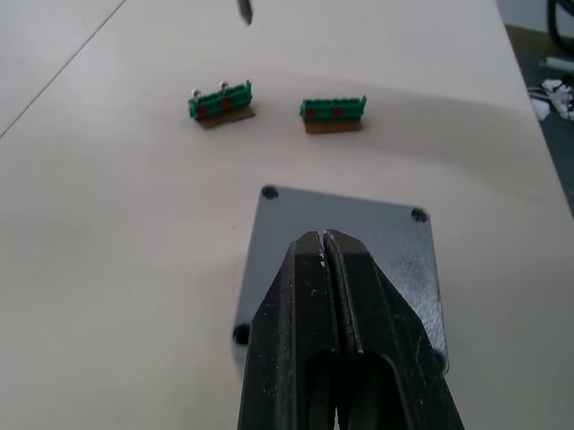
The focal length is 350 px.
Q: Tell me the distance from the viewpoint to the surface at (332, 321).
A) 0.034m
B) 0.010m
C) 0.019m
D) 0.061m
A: D) 0.061m
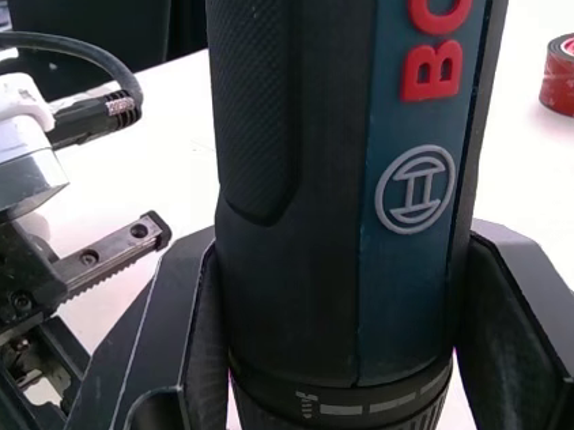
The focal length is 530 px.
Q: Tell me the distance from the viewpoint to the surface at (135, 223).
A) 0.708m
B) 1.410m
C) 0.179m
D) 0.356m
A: C) 0.179m
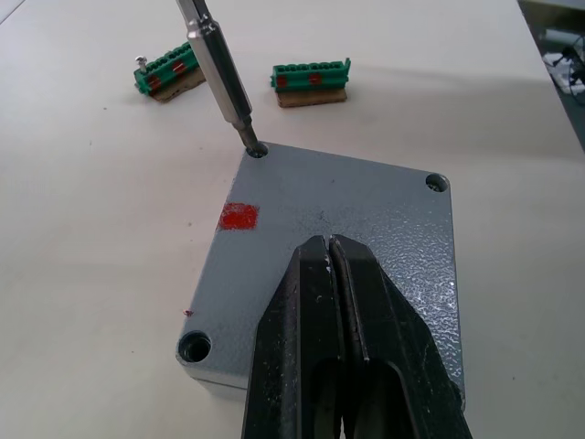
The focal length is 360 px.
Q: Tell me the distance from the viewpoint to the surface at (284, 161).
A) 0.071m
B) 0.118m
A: B) 0.118m
